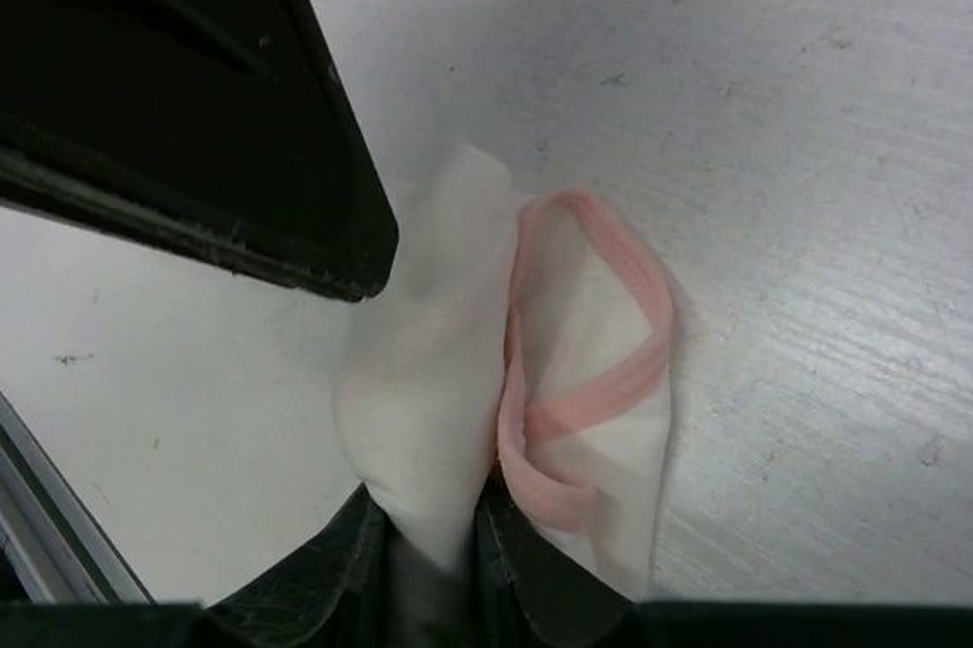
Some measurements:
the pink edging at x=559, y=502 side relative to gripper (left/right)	Right.
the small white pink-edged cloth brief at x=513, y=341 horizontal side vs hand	Right.
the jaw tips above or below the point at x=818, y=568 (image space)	Above.
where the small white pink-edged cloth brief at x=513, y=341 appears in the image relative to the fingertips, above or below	Above.
